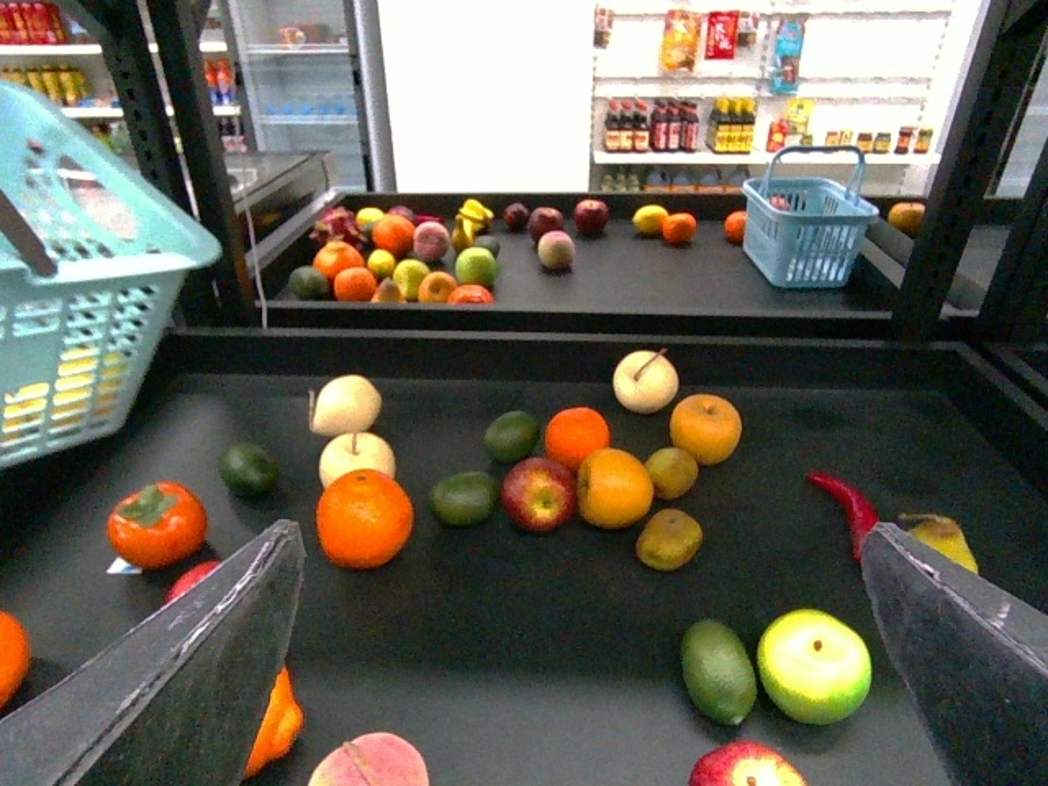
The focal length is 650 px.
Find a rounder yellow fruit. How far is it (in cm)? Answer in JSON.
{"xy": [616, 490], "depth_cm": 68.4}
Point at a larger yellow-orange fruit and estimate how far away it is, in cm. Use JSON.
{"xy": [704, 421], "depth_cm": 79.8}
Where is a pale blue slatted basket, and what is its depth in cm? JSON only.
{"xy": [806, 221], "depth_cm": 129.0}
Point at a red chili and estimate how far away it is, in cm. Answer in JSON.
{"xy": [857, 506], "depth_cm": 70.9}
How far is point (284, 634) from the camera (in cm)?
9.5
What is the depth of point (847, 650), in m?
0.510
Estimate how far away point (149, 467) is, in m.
0.815
